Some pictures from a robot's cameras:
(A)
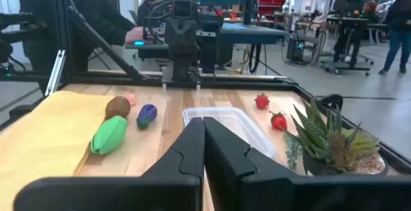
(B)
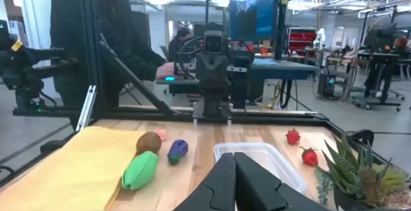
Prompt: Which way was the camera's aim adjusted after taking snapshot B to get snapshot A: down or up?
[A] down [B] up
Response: [A] down

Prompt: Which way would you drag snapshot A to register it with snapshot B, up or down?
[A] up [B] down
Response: [B] down

